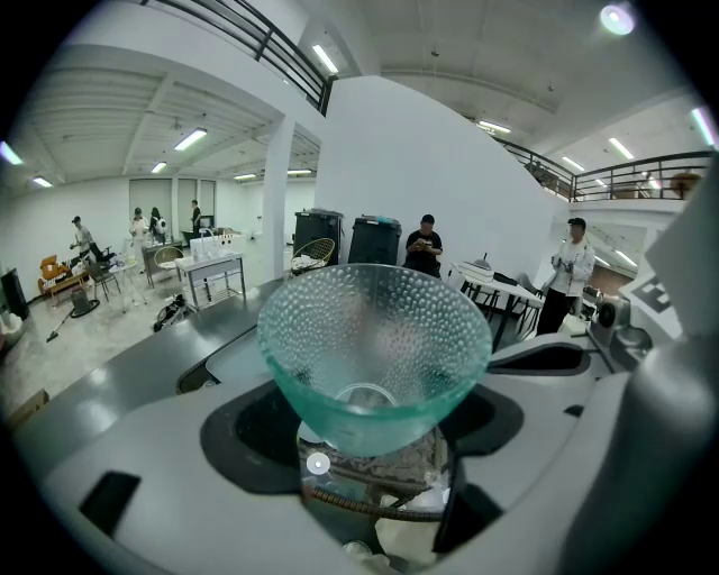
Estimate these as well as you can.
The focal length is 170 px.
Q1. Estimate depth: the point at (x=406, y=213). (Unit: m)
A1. Approx. 2.44 metres

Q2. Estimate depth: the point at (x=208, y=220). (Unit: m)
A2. Approx. 4.77 metres

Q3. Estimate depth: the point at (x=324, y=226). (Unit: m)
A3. Approx. 2.12 metres

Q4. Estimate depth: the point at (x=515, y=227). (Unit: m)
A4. Approx. 2.00 metres

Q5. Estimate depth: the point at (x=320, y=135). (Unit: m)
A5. Approx. 2.32 metres

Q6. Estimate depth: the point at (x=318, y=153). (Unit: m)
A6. Approx. 3.62 metres

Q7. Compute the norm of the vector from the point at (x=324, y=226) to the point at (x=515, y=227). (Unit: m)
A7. Approx. 2.84 metres

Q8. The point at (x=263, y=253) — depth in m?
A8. Approx. 2.30 metres

